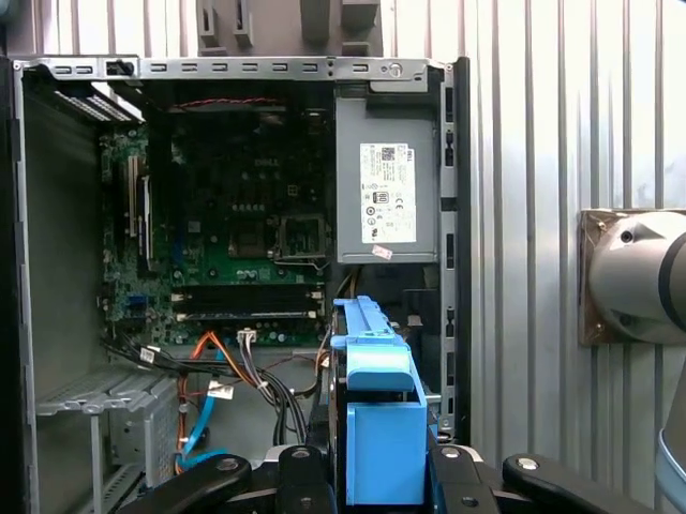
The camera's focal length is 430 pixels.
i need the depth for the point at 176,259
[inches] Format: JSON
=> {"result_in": 18.3}
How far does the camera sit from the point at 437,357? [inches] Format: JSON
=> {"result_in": 13.2}
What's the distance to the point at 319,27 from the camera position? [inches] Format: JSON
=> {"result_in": 17.9}
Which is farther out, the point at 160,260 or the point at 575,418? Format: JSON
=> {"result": "point at 575,418"}
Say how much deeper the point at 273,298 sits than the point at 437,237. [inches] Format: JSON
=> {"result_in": 5.1}
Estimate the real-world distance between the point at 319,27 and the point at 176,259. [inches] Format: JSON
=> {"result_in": 11.7}
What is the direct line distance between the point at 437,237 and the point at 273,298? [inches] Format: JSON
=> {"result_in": 8.1}
